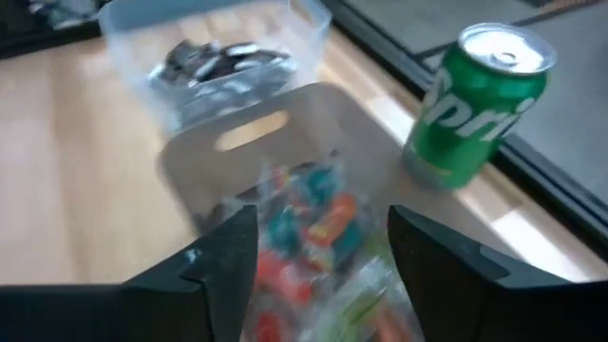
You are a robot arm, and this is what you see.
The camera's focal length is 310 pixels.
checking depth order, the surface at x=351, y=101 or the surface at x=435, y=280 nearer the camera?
The surface at x=435, y=280
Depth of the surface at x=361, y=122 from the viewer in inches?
10.0 inches
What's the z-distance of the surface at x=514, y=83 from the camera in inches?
7.1 inches
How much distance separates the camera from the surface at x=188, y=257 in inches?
2.6 inches
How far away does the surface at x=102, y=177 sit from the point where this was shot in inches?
10.9 inches
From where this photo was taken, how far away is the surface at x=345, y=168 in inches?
10.5 inches
